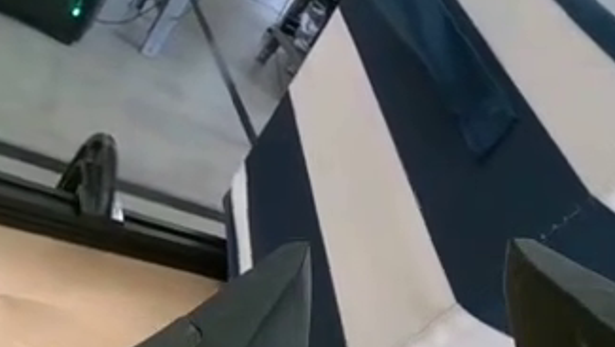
nearer item, the spot at pixel (258, 63) vs the spot at pixel (70, 209)	spot at pixel (70, 209)
closest between the spot at pixel (228, 268) and the spot at pixel (159, 21)	spot at pixel (228, 268)
distance from camera to the spot at pixel (44, 213) (centimeters)	35
the spot at pixel (254, 230) vs the spot at pixel (600, 126) nearer camera	spot at pixel (600, 126)
the spot at pixel (258, 63) distance from the spot at pixel (44, 213) (centimeters)	377
